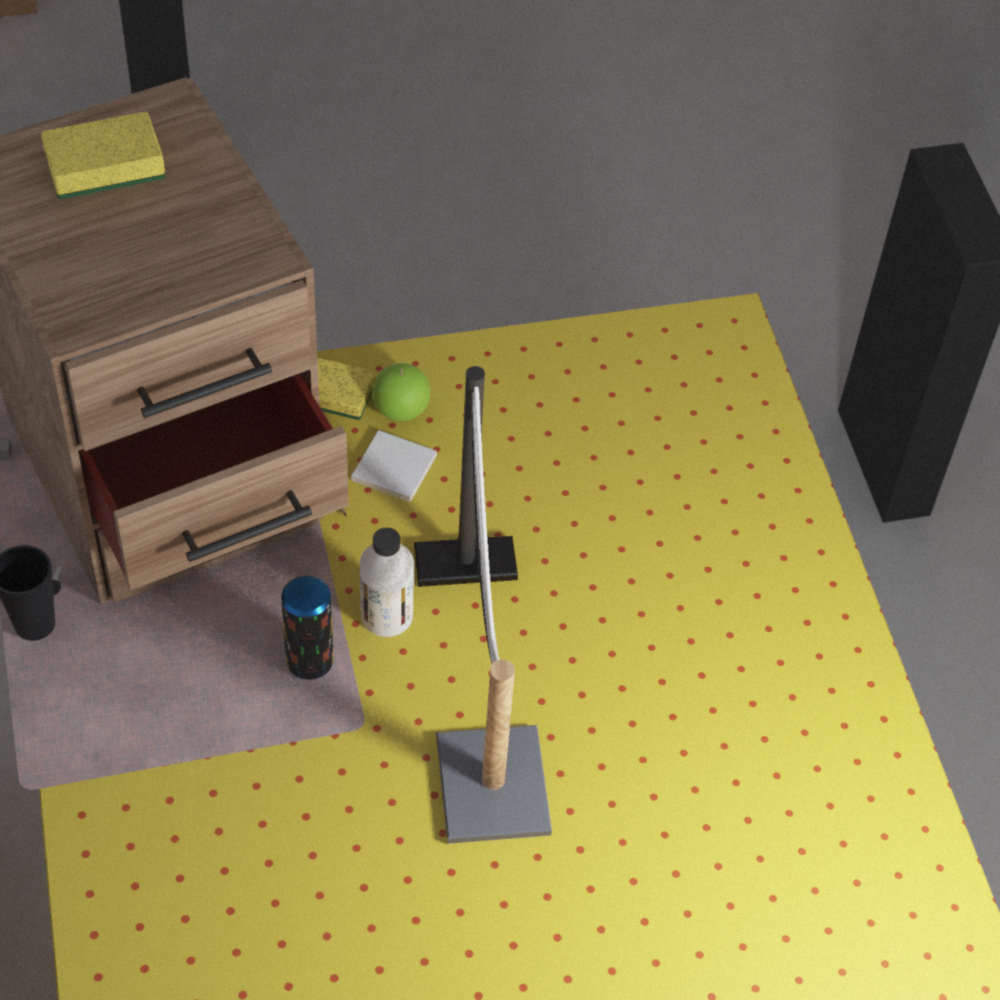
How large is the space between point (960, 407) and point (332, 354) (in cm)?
125.7

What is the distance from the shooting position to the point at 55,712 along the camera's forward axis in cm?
219.6

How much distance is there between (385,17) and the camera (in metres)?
4.31

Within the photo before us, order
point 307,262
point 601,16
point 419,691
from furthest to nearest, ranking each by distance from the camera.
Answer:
point 601,16, point 419,691, point 307,262

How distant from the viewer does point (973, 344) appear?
3.19 meters

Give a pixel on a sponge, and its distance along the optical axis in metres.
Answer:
(103, 155), 2.069 metres

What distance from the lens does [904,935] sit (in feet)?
6.83

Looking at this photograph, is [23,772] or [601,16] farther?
[601,16]

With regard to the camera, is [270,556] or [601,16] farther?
[601,16]

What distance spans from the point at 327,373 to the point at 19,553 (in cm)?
46.4

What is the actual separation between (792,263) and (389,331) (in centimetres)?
80.5

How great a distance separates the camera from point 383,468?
240.5 cm

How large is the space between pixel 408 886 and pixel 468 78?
2476mm

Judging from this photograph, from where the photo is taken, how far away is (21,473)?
7.835ft

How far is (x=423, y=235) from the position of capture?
3.93 meters

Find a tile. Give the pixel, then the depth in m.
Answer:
[394, 466], 2.408 m

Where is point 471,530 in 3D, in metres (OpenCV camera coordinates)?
(-0.032, 0.034, 2.268)

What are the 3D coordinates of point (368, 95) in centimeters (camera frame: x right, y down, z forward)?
(-27.2, -83.6, 416.5)

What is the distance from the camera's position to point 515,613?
7.547ft
